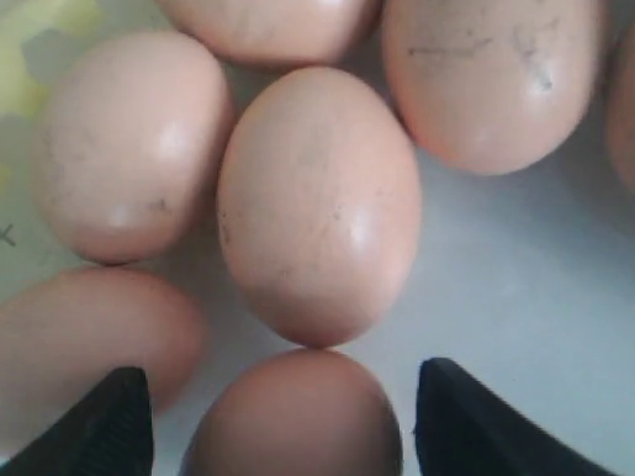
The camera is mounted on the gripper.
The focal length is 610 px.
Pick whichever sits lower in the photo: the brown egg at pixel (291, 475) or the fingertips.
The brown egg at pixel (291, 475)
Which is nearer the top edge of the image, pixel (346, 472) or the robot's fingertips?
The robot's fingertips
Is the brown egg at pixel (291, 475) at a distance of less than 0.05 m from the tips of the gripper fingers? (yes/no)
Yes
